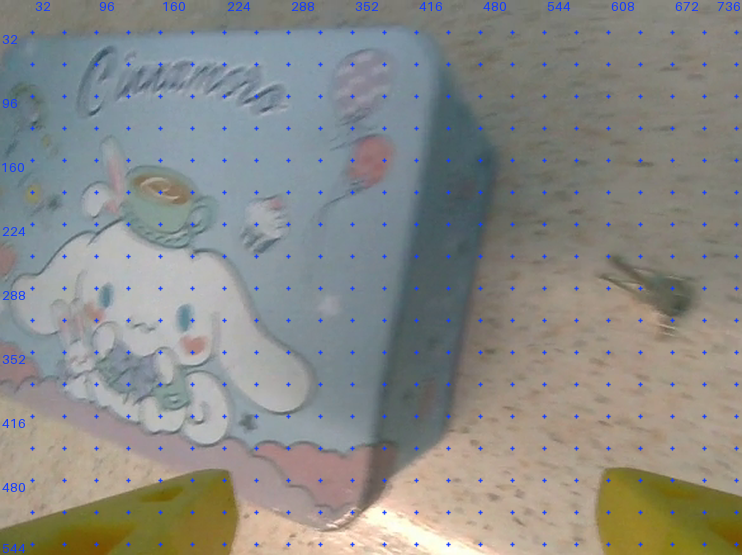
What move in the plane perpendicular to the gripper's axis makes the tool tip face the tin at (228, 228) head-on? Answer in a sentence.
Move 5.2 centimetres left and 3.1 centimetres up.
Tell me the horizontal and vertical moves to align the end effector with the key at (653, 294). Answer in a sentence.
Move 8.1 centimetres right and 0.3 centimetres up to align with the key at (653, 294).
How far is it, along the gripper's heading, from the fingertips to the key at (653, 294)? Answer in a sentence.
The key at (653, 294) is 8.3 centimetres ahead.
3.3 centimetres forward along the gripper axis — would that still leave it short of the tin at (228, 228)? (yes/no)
Yes.
